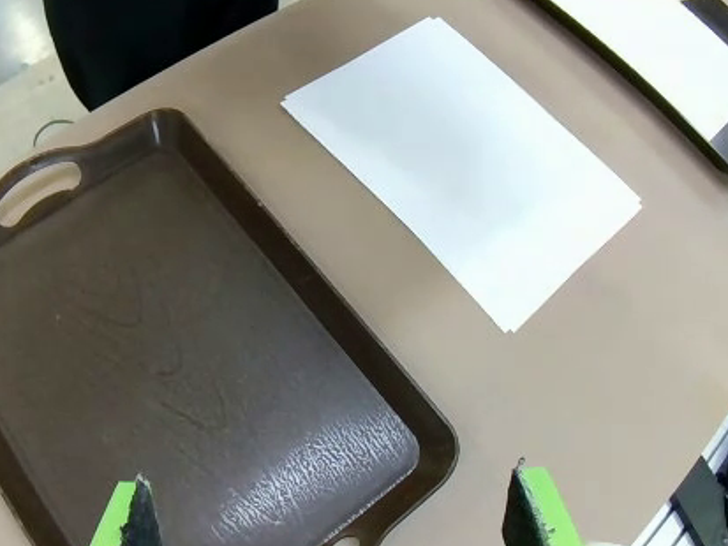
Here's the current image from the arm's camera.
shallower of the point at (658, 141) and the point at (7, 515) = point at (7, 515)
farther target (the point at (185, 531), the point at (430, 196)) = point at (430, 196)
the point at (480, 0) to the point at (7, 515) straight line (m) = 0.697
